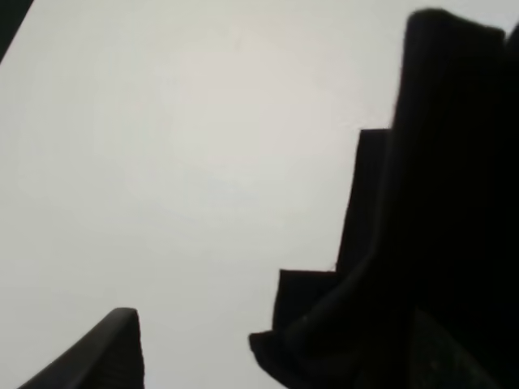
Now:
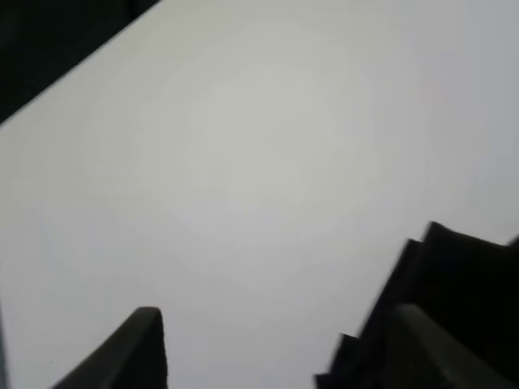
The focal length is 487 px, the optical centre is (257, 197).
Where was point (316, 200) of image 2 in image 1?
[225, 156]
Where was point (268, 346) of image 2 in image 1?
[216, 359]
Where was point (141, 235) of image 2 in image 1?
[64, 271]
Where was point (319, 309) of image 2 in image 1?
[260, 291]
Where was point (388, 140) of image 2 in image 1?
[282, 48]
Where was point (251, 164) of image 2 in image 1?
[150, 144]
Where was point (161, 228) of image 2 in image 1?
[81, 256]
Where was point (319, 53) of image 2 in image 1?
out of view
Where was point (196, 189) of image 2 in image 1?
[104, 196]
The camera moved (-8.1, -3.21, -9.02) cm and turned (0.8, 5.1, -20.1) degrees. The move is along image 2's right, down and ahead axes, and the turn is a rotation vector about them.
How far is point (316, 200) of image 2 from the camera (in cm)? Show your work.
In image 1: (225, 156)
Lens distortion: small
Without the rotation = (225, 156) rotated by (-0.8, -5.1, 20.1) degrees = (197, 146)
Disparity in x = 197 - 316 = -119 px
Pixels from centre = 197 - 257 = -60 px
Depth = (focal length * move right - pixels from centre * move ahead) / disparity = (487 * (-8.1) - (-60) * (-9.02)) / (-119) = (-3944.7 - 541.2) / (-119) = -4485.9 / (-119) = 37.7 cm
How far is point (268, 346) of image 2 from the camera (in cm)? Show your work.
In image 1: (216, 359)
Lens distortion: small
Without the rotation = (216, 359) rotated by (-0.8, -5.1, 20.1) degrees = (117, 337)
Disparity in x = 117 - 268 = -151 px
Pixels from centre = 117 - 257 = -140 px
Depth = (focal length * move right - pixels from centre * move ahead) / disparity = (487 * (-8.1) - (-140) * (-9.02)) / (-151) = (-3944.7 - 1262.8) / (-151) = -5207.5 / (-151) = 34.5 cm
